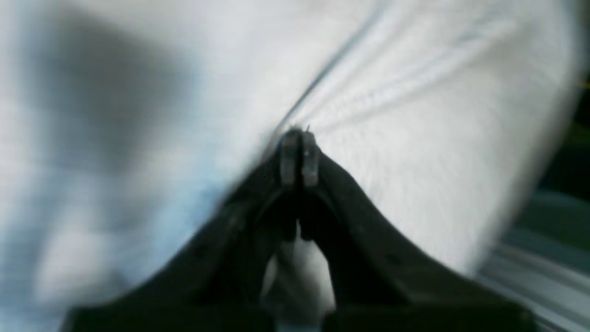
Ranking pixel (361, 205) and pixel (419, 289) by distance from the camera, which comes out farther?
pixel (361, 205)
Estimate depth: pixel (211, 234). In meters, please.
0.068
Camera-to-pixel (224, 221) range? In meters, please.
0.072
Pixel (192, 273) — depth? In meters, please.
0.056
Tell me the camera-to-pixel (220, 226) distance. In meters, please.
0.070
